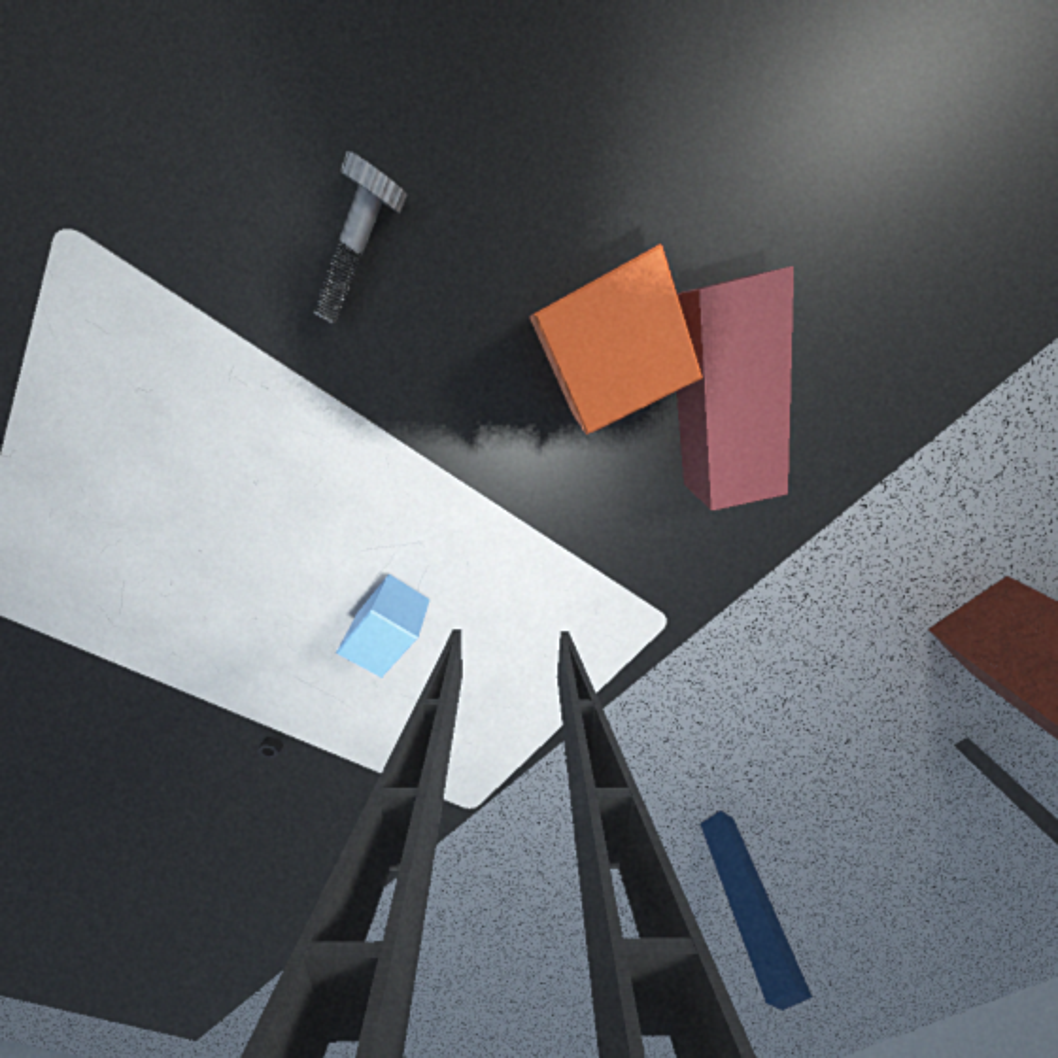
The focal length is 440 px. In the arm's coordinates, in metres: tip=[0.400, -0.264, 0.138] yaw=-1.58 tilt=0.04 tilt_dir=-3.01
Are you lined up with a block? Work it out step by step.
Block: pixel (618, 341)
Where the gripper would land: (513, 471)
Offset right in the image: about 0.046 m
Offset up in the image: about 0.081 m
Image right, in the arm's axes = (cos(yaw), sin(yaw)) = (cos(-1.58), sin(-1.58)) = (-0.009, -1.000)
Image up, in the arm's axes = (-sin(yaw), cos(yaw)) = (1.000, -0.009)
Move = offset right * image right + offset up * image up = 0.046 * (-0.009, -1.000) + 0.081 * (1.000, -0.009) = (0.081, -0.047) m
Target = tip + move = (0.400, -0.264) + (0.081, -0.047) = (0.481, -0.311) m
Length of the move = sqrt(0.081^2 + (-0.047)^2) = 0.094 m
Lined up (within 0.02 m)? 0.094 >= 0.02, so no
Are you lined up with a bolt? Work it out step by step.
Bolt: pixel (356, 229)
Where the gripper would land: (513, 471)
Offset right in the image: about -0.078 m
Offset up in the image: about 0.124 m
Image right, in the arm's axes = (cos(yaw), sin(yaw)) = (cos(-1.58), sin(-1.58)) = (-0.009, -1.000)
Image up, in the arm's axes = (-sin(yaw), cos(yaw)) = (1.000, -0.009)
Move = offset right * image right + offset up * image up = -0.078 * (-0.009, -1.000) + 0.124 * (1.000, -0.009) = (0.125, 0.077) m
Target = tip + move = (0.400, -0.264) + (0.125, 0.077) = (0.525, -0.187) m
Length of the move = sqrt(0.125^2 + 0.077^2) = 0.147 m
Lined up (within 0.02 m)? 0.147 >= 0.02, so no
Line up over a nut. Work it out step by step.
Nut: pixel (271, 747)
Where the gripper would land: (513, 471)
Offset right in the image: about -0.202 m
Offset up in the image: about -0.251 m
Image right, in the arm's axes = (cos(yaw), sin(yaw)) = (cos(-1.58), sin(-1.58)) = (-0.009, -1.000)
Image up, in the arm's axes = (-sin(yaw), cos(yaw)) = (1.000, -0.009)
Move = offset right * image right + offset up * image up = -0.202 * (-0.009, -1.000) + (-0.251) * (1.000, -0.009) = (-0.249, 0.204) m
Target = tip + move = (0.400, -0.264) + (-0.249, 0.204) = (0.151, -0.060) m
Length of the move = sqrt((-0.249)^2 + 0.204^2) = 0.322 m
Lined up before the move (within 0.02 m)? 0.322 >= 0.02, so no
